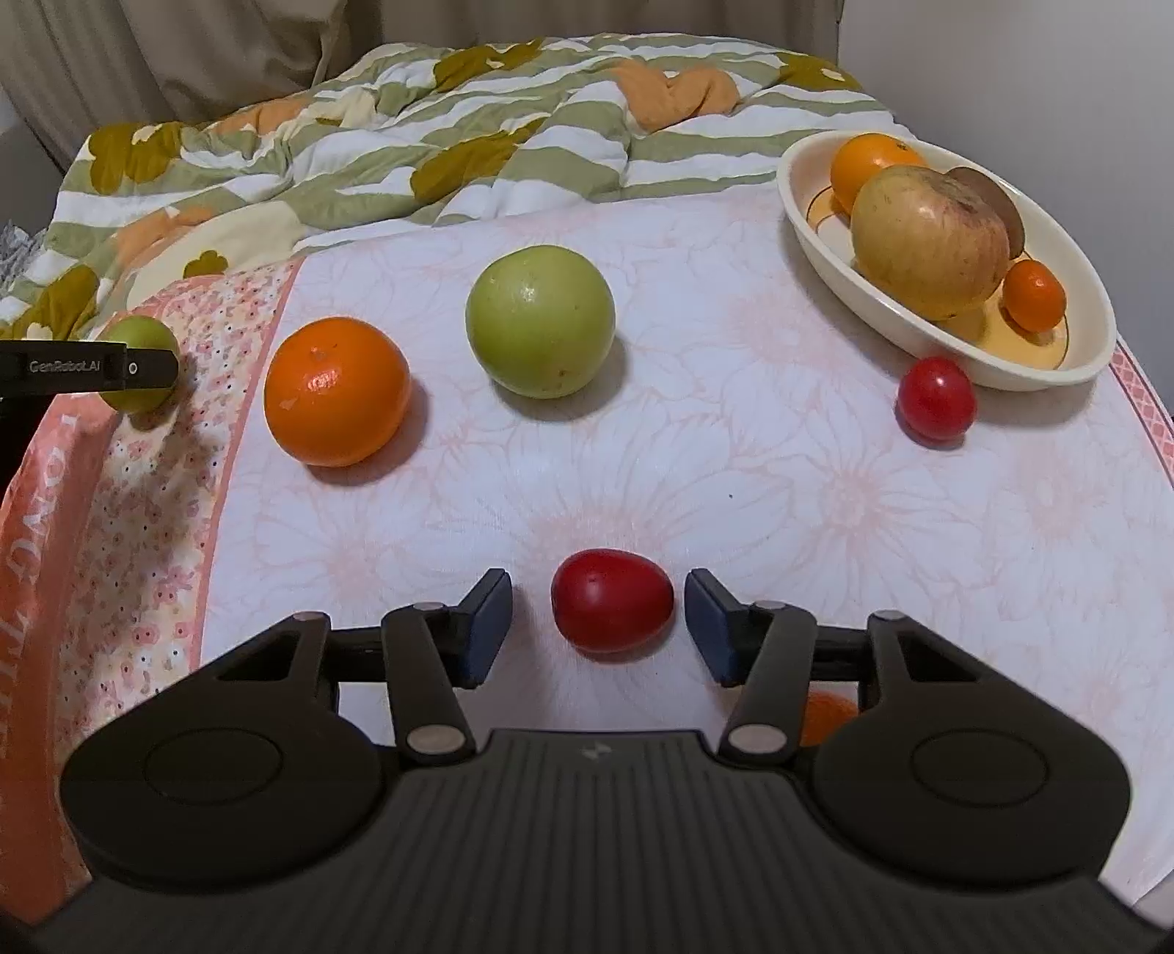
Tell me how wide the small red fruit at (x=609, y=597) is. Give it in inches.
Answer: 1.3 in
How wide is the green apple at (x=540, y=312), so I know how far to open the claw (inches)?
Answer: 2.0 in
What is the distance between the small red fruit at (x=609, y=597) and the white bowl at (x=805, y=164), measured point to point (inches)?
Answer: 9.7 in
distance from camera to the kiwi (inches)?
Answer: 8.7 in
